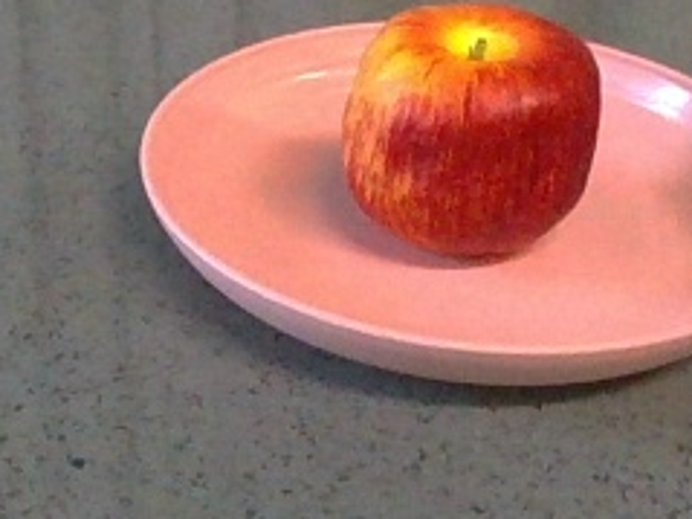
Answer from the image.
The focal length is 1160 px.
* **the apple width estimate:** 6.6 cm
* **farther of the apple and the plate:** the plate
